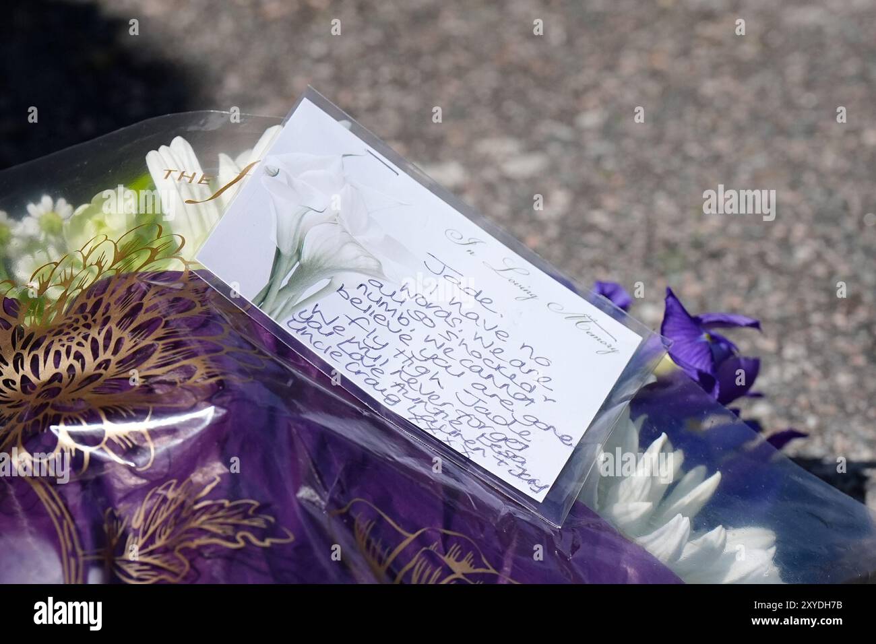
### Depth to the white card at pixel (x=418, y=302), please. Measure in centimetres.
29.1 cm.

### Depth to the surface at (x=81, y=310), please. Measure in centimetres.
28.7 cm.

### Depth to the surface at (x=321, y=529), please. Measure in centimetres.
26.5 cm.

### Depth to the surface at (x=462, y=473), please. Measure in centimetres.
28.5 cm.

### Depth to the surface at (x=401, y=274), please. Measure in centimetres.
29.3 cm.

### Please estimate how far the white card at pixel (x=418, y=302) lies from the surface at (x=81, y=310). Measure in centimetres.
7.8 cm.

